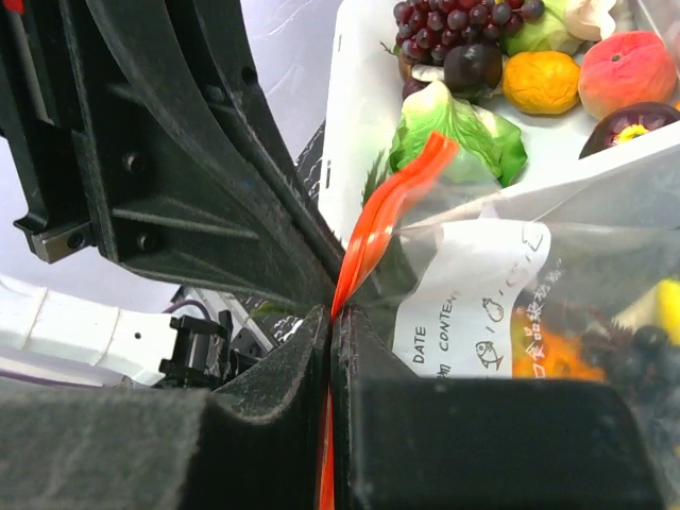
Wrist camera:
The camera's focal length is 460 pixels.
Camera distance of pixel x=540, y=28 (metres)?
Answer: It's roughly 0.459 m from the lens.
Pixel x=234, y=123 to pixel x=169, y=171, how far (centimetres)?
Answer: Straight line: 2.6 cm.
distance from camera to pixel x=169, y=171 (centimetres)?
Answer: Looks like 14.8 cm.
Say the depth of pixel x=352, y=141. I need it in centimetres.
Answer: Depth: 47.1 cm.
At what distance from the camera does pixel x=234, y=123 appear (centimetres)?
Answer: 14.3 cm from the camera.
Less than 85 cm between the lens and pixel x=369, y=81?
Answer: yes
